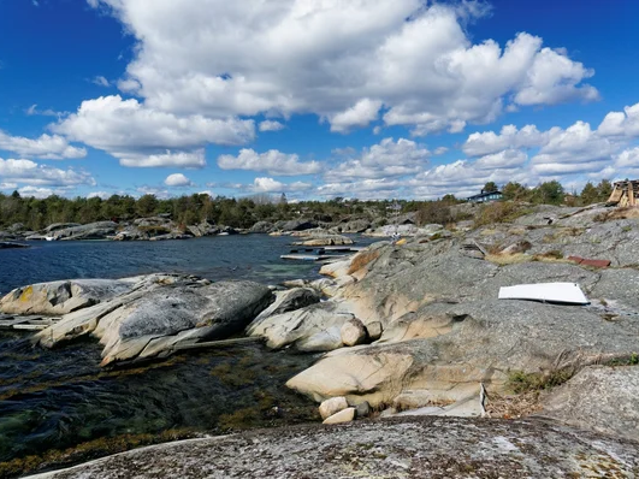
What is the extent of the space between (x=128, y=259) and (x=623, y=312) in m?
60.2

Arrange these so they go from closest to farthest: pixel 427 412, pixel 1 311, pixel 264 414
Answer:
pixel 427 412, pixel 264 414, pixel 1 311

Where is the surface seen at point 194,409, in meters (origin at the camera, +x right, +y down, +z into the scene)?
(-4.29, 5.85, 12.91)

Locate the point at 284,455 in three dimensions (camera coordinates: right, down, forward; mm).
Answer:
(-607, 3750, 6539)

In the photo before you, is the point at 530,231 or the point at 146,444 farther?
the point at 530,231

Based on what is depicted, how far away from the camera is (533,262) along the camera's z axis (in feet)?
63.2

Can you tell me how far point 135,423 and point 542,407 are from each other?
1173 centimetres

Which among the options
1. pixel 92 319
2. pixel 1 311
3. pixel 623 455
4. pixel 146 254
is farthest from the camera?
pixel 146 254

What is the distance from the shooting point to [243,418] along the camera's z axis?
481 inches

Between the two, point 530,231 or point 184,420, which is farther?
point 530,231

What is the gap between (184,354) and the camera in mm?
17974

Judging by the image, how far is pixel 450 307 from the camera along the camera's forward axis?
49.6ft

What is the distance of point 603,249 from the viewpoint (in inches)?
784

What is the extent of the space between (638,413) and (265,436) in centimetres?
774

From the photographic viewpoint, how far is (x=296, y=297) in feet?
75.6

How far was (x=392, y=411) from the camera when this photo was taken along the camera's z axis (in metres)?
11.4

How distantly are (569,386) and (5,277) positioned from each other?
168 ft

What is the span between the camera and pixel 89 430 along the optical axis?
1162 cm

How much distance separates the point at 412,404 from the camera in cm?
1132

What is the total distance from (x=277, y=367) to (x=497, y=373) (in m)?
9.12

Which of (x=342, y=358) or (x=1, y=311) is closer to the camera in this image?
(x=342, y=358)

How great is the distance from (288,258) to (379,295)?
117 ft

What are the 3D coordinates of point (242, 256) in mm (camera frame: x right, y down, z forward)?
(-12447, 2870, 60866)
